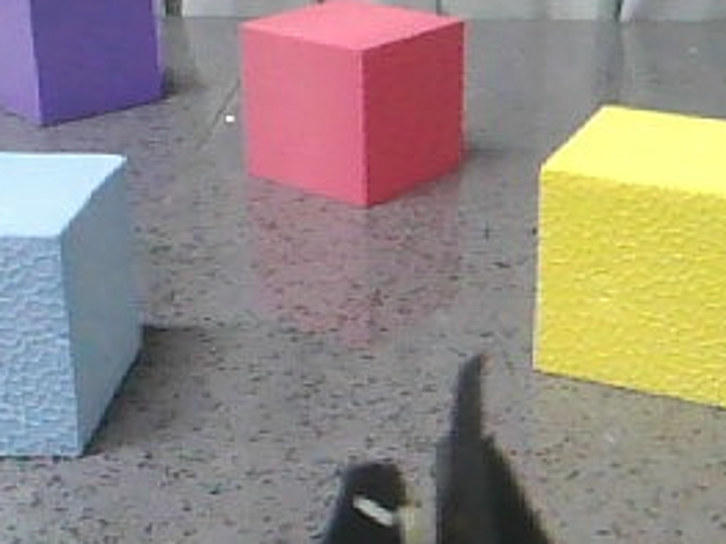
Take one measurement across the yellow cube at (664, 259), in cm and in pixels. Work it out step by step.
True size: about 8.2 cm
Edge pixels: (648, 394), (683, 114)
Apparent size = sqrt((683 - 648)^2 + (394 - 114)^2) = 282 px
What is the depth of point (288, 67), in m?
0.498
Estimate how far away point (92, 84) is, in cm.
59.6
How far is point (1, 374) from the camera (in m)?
0.328
